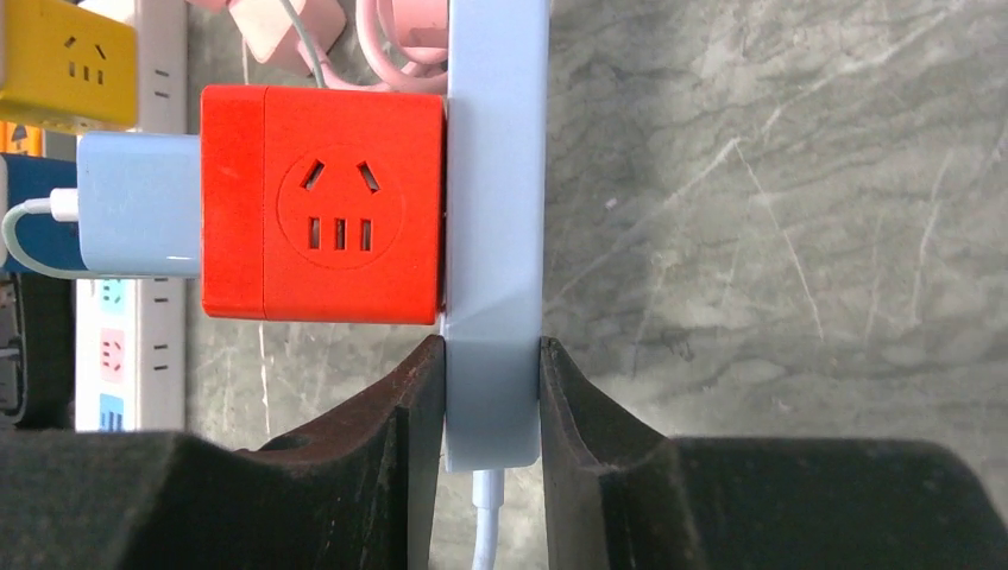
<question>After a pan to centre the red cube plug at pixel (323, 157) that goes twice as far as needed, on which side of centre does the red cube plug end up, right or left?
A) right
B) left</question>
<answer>A) right</answer>
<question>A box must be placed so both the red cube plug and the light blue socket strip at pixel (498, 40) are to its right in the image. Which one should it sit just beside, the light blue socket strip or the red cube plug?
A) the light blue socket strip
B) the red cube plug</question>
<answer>B) the red cube plug</answer>
